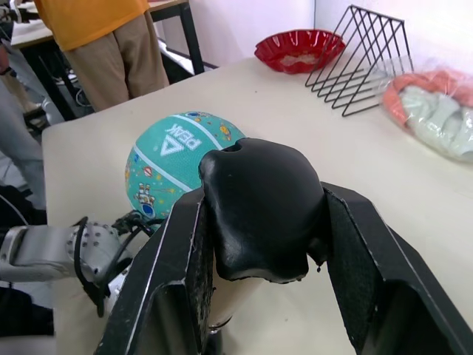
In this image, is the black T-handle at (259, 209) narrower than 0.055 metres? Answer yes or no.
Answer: yes
